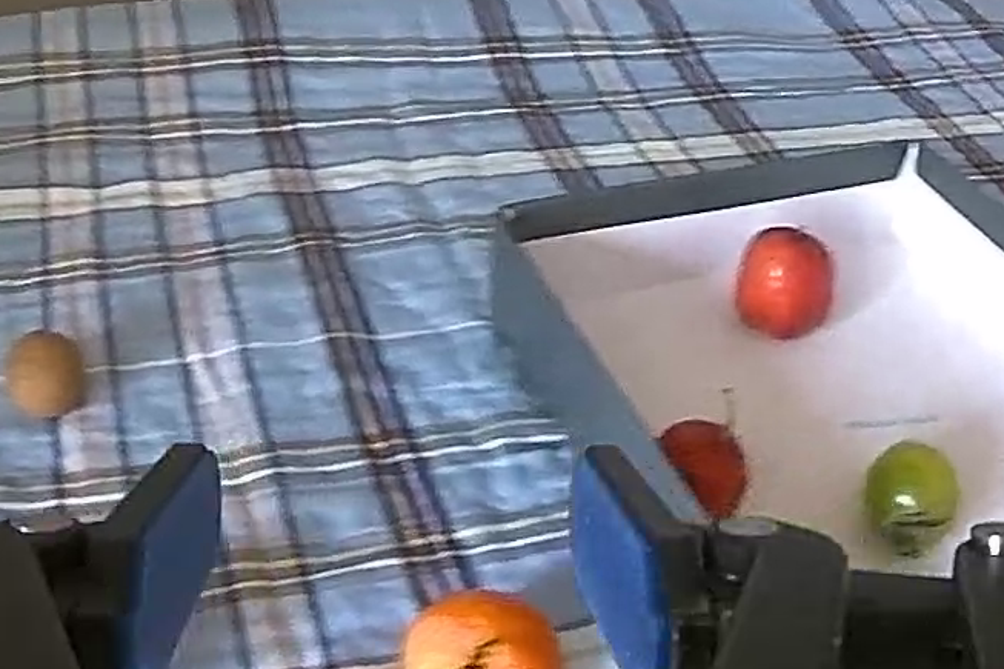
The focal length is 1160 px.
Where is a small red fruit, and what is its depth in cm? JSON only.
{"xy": [787, 276], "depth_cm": 34.5}
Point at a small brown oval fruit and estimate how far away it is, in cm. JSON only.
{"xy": [45, 366], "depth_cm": 31.9}
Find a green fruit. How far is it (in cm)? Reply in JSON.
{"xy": [907, 491], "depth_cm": 27.2}
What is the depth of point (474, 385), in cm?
34.3
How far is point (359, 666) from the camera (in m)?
0.260
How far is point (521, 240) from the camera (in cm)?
35.5
